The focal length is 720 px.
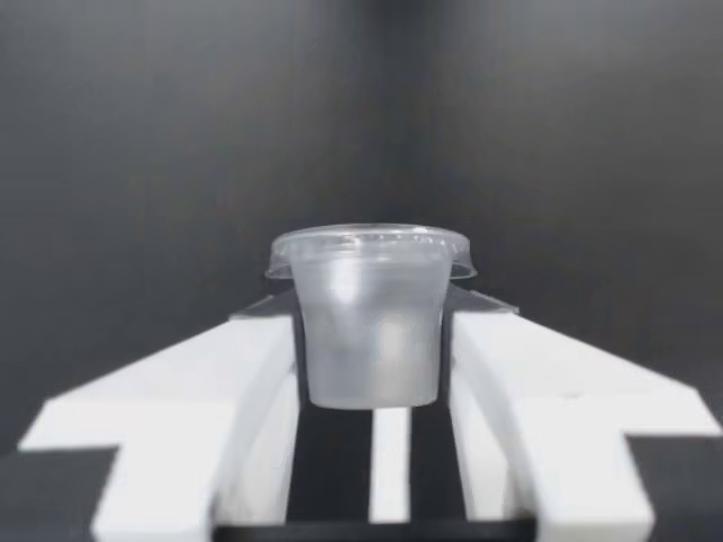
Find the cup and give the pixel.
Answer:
(371,328)

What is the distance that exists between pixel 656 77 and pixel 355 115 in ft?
0.317

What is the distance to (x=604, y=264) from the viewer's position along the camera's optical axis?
0.201m

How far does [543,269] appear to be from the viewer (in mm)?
201

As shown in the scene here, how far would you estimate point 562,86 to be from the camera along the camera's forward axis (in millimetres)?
232

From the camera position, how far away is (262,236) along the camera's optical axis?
0.679 ft

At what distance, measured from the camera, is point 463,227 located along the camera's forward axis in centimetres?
20.7

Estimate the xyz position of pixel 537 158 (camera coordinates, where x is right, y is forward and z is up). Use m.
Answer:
(0.047, 0.219, 0.033)

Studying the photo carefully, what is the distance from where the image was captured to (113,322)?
0.637ft

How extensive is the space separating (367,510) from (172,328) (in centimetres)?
7.1

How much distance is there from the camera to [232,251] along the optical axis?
0.672ft

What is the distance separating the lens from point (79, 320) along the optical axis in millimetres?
195

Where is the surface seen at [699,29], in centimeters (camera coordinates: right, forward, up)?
(10.2, 23.3, 7.7)

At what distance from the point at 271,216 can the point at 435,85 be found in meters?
0.069

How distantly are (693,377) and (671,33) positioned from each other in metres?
0.116
